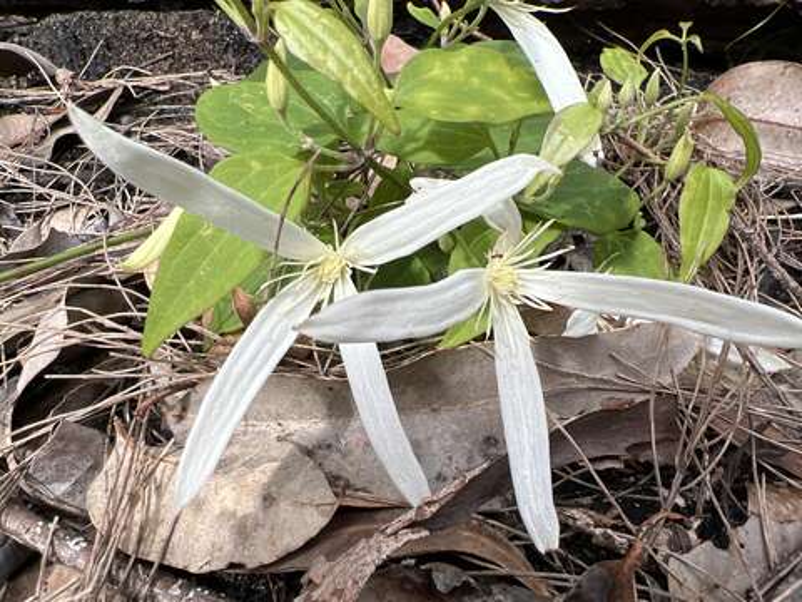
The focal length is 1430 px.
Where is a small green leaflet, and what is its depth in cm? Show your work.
Location: (216, 248)
Endpoints: (142, 352), (284, 158)
Size in pixels = sqrt((284 - 142)**2 + (352 - 158)**2) = 240 px
Actual size ~ 2.6 cm
Depth = focal length * actual size / size in pixels = 1430 * 2.6 / 240 = 15.5 cm
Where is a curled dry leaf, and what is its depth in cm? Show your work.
Location: (453, 405)
Endpoints: (177, 435), (689, 360)
Size in pixels = sqrt((689 - 177)**2 + (435 - 360)**2) = 517 px
Actual size ~ 6.3 cm
Depth = focal length * actual size / size in pixels = 1430 * 6.3 / 517 = 17.4 cm
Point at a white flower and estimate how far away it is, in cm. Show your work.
Location: (304, 288)
Endpoints: (74, 124), (375, 345)
Size in pixels = sqrt((375 - 74)**2 + (345 - 124)**2) = 373 px
Actual size ~ 3.9 cm
Depth = focal length * actual size / size in pixels = 1430 * 3.9 / 373 = 15.0 cm
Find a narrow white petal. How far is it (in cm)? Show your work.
Location: (192, 189)
Endpoints: (72, 122), (316, 256)
Size in pixels = sqrt((316 - 72)**2 + (256 - 122)**2) = 278 px
Actual size ~ 2.8 cm
Depth = focal length * actual size / size in pixels = 1430 * 2.8 / 278 = 14.4 cm
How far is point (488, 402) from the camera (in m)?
0.17
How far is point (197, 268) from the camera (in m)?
0.16
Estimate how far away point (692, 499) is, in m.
0.17
